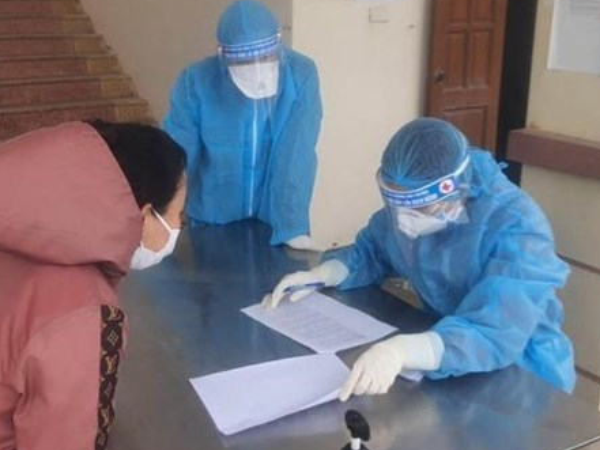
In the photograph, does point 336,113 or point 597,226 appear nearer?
point 597,226

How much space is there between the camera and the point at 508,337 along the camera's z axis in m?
1.21

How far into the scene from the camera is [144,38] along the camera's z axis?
4225 millimetres

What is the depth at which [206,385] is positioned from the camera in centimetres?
117

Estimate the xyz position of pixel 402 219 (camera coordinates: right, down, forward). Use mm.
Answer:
(179, -9, 1346)

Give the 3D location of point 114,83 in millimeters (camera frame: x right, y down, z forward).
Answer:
(-1106, -846, 4492)

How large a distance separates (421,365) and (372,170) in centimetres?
248

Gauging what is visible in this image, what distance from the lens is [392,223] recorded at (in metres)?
1.45

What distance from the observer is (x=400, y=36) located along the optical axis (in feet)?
11.3

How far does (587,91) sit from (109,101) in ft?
10.6

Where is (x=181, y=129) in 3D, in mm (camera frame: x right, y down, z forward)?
(-319, -256, 2028)

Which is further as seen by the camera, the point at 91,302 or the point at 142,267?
the point at 142,267

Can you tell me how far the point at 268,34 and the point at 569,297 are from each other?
3.28ft

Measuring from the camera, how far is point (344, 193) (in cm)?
353

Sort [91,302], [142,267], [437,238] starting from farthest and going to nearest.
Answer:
1. [437,238]
2. [142,267]
3. [91,302]

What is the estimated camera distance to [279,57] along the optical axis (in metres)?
2.06

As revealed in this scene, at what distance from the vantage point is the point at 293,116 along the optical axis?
2050mm

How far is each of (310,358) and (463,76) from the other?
8.85 ft

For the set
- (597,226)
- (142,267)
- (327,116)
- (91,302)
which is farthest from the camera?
(327,116)

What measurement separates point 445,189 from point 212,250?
0.76m

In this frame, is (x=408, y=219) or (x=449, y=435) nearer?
(x=449, y=435)

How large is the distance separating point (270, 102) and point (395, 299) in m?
0.74

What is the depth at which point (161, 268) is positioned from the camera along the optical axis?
5.64 feet
